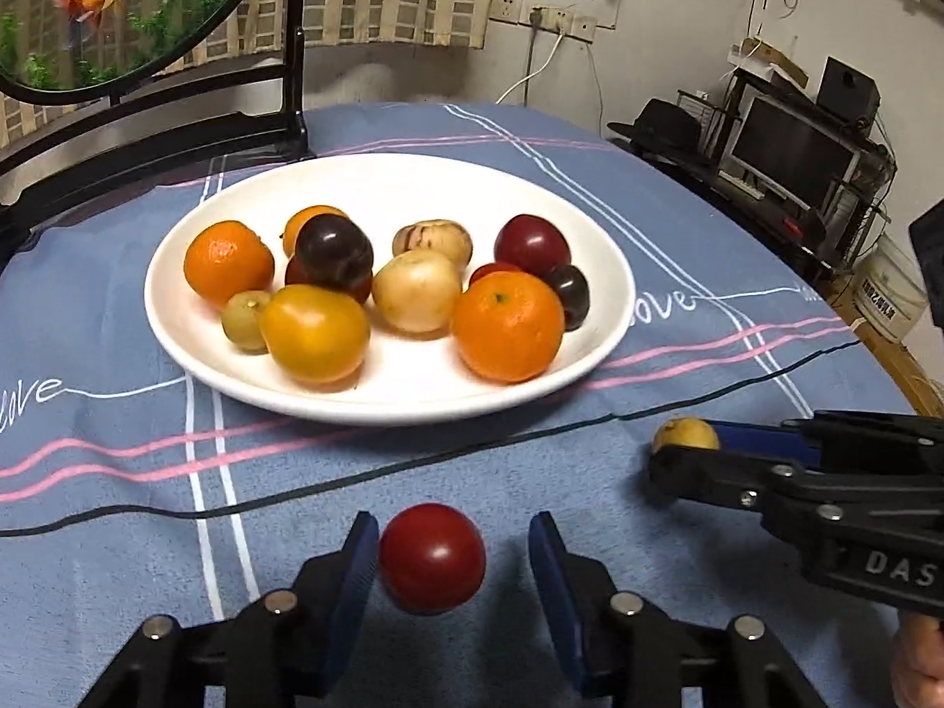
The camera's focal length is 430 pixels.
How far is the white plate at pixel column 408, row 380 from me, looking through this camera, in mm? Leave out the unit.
174
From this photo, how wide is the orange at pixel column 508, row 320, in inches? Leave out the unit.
1.7
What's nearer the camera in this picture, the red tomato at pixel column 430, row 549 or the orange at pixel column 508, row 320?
red tomato
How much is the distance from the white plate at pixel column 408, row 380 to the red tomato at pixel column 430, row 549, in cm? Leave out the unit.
8.0
